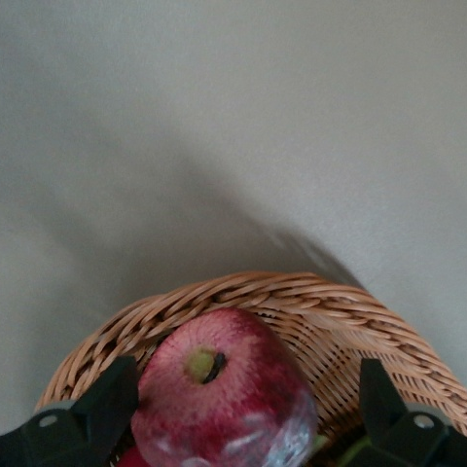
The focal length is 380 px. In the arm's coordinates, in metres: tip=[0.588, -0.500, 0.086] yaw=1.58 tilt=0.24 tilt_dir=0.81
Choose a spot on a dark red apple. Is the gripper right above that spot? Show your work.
Dark red apple: pixel (221, 399)
Spot straight below the gripper: (248, 380)
Error right in the picture ≈ -0.013 m
Error up in the picture ≈ 0.005 m (as if seen from straight overhead; perspective puts the point's pixel below the landing spot)
Picture right, in the arm's axes = (cos(yaw), sin(yaw)) = (cos(1.58), sin(1.58)) = (-0.009, 1.000)
Picture up, in the arm's axes = (-sin(yaw), cos(yaw)) = (-1.000, -0.009)
Move = error right * picture right + error up * picture up = -0.013 * (-0.009, 1.000) + 0.005 * (-1.000, -0.009) = (-0.005, -0.013) m
Target = tip + move = (0.588, -0.500) + (-0.005, -0.013) = (0.583, -0.513) m
Distance to move = sqrt((-0.005)^2 + (-0.013)^2) = 0.014 m
Lined up (within 0.02 m)? 0.014 < 0.02, so yes
